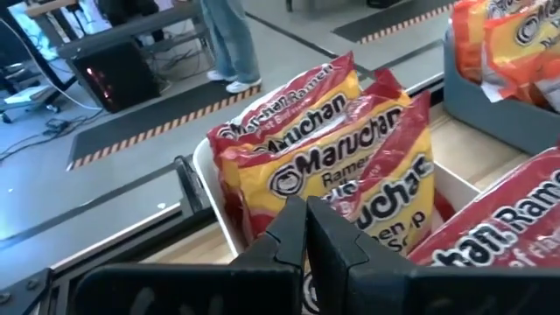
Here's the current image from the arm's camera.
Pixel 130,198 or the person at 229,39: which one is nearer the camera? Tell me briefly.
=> Going with pixel 130,198.
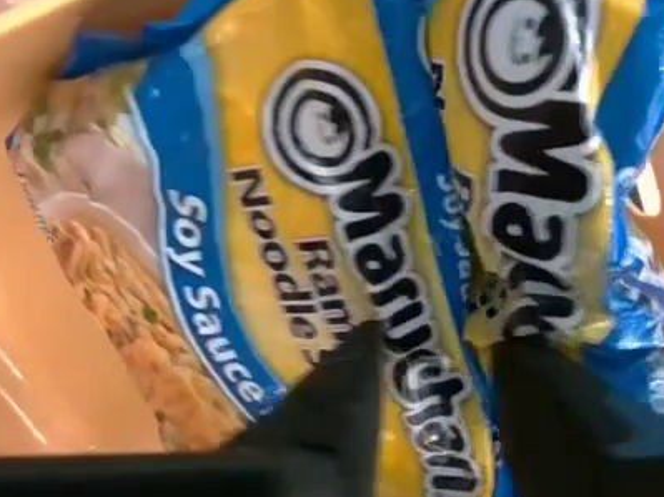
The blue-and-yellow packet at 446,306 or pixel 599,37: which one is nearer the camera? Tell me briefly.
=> Going with pixel 599,37.
